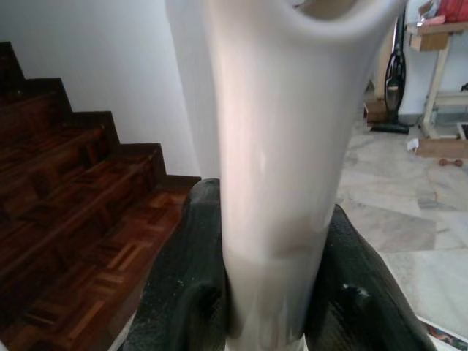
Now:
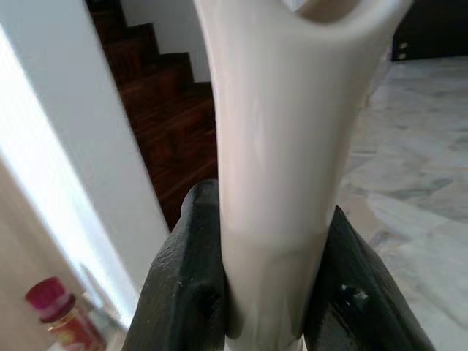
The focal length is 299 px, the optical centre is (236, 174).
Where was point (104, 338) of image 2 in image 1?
out of view
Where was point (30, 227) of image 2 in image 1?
out of view
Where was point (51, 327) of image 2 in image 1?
out of view
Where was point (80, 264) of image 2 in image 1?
out of view
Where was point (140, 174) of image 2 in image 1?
out of view
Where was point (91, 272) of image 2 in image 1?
out of view
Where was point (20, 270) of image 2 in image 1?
out of view
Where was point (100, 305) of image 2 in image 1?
out of view
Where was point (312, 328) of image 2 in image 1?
on the gripper
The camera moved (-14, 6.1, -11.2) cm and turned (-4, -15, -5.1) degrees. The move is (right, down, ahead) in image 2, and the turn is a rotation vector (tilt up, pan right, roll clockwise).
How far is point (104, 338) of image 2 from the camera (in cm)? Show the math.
Match in image 1: out of view, so can't triangulate
Estimated depth ≈ 101.8 cm
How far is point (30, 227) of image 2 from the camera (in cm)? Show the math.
Match in image 1: out of view, so can't triangulate
Estimated depth ≈ 94.0 cm
